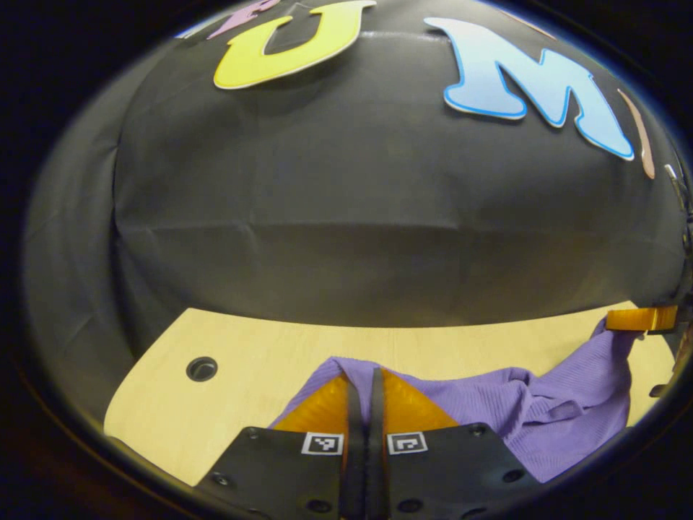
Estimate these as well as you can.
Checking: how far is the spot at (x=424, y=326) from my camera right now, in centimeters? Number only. 38.6
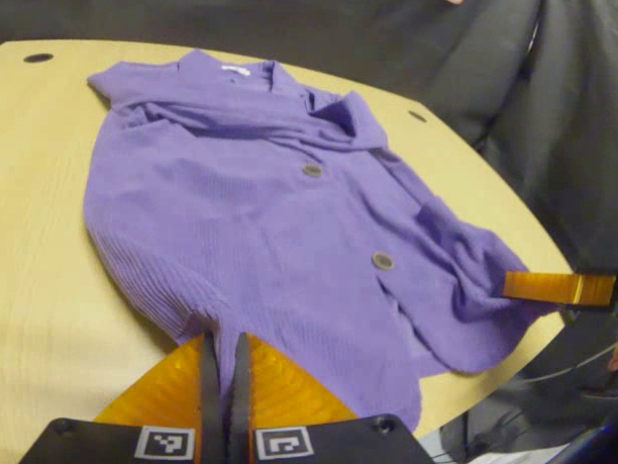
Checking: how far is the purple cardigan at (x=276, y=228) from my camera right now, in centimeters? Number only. 29.2
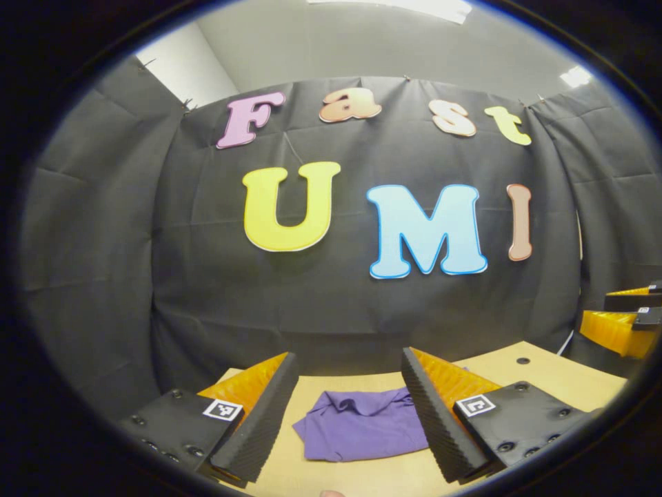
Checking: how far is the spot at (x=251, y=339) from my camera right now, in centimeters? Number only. 69.6
